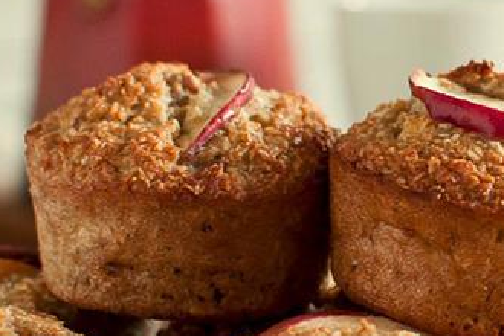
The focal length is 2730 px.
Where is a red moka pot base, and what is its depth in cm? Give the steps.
Pixel: (162, 23)
Endpoints: (43, 32), (287, 14)
Size in pixels = sqrt((287 - 43)^2 + (32 - 14)^2) = 245 px
True size ≈ 8.2 cm
Depth = focal length * true size / size in pixels = 2730 * 8.2 / 245 = 91.4 cm
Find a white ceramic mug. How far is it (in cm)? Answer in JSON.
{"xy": [472, 37], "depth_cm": 88.8}
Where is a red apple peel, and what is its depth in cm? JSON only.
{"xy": [492, 116], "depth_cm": 64.1}
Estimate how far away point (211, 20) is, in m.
0.923
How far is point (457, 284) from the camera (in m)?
0.631
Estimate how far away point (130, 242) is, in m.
0.649
